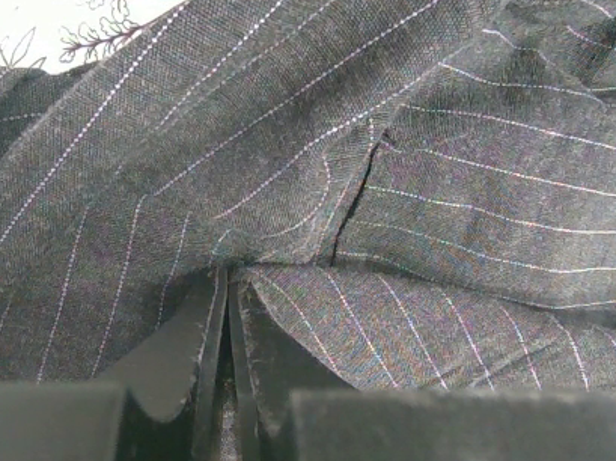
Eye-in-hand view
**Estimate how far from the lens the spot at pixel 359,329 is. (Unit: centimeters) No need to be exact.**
Around 15 cm.

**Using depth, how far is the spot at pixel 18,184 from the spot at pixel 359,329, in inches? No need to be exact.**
Around 3 in.

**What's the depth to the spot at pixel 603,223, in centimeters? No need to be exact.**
Around 18 cm.

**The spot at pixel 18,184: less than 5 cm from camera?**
No.

